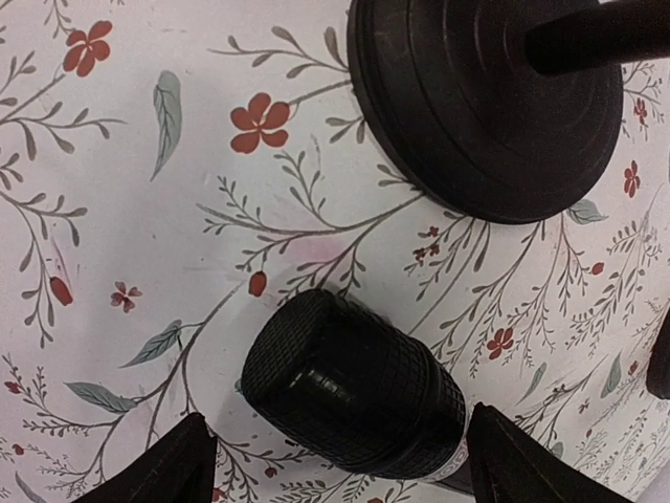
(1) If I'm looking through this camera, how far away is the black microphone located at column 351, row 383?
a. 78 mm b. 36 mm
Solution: a
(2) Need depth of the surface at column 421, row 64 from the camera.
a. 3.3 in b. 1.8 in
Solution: a
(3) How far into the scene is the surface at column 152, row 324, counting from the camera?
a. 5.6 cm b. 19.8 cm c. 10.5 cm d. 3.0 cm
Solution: c
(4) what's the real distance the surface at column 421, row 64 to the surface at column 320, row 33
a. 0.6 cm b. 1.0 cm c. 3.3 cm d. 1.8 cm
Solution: c
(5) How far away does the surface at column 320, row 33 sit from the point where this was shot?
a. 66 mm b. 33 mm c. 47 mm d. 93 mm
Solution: d
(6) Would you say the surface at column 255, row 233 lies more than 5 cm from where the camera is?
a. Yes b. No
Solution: a
